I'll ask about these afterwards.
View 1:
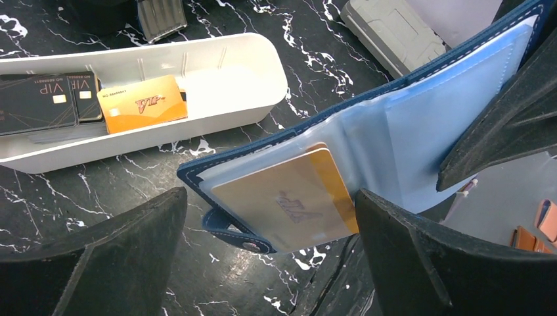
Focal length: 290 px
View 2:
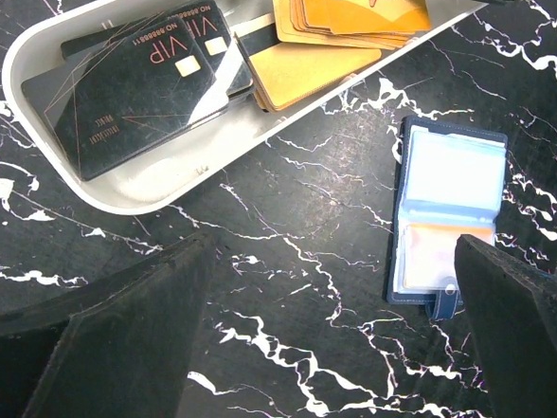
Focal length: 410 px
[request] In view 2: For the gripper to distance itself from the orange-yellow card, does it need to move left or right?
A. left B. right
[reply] A
